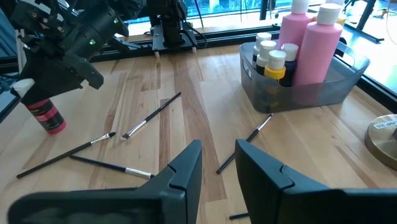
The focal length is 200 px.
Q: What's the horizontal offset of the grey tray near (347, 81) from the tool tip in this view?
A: right by 233 millimeters
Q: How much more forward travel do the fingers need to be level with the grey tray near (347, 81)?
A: 237 millimeters
